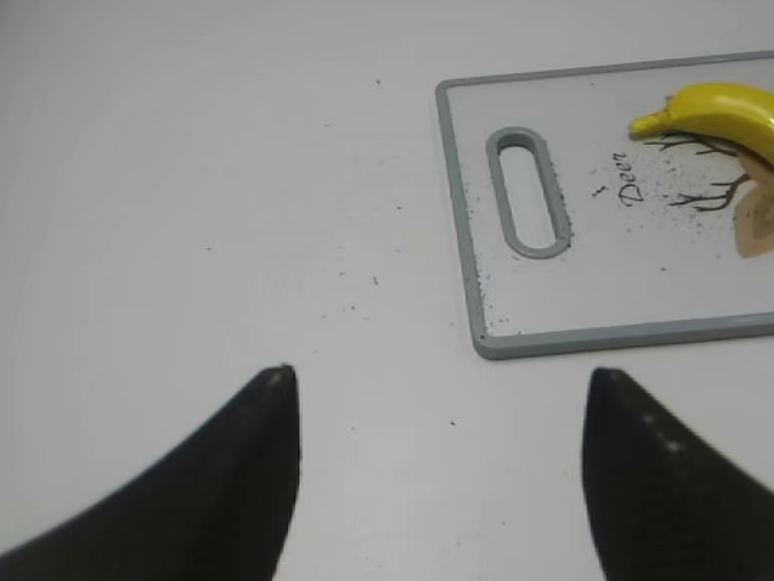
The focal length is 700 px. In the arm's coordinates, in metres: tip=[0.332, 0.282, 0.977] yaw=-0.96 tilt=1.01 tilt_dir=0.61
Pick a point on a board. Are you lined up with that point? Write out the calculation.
Board: at (639, 333)
Going straight down, the gripper lands: below the image
Gap right in the image ≈ 0.111 m
Gap up in the image ≈ 0.141 m
Image right, in the arm's axes = (cos(yaw), sin(yaw)) = (cos(-0.96), sin(-0.96)) = (0.574, -0.819)
Image up, in the arm's axes = (-sin(yaw), cos(yaw)) = (0.819, 0.574)
Move = gap right × image right + gap up × image up = 0.111 × (0.574, -0.819) + 0.141 × (0.819, 0.574) = (0.179, -0.010) m
Goal = tip + move = (0.332, 0.282) + (0.179, -0.010) = (0.511, 0.272) m
Distance to move = √(0.179² + (-0.010)²) = 0.179 m
Lined up (within 0.02 m)? 0.179 ≥ 0.02, so no
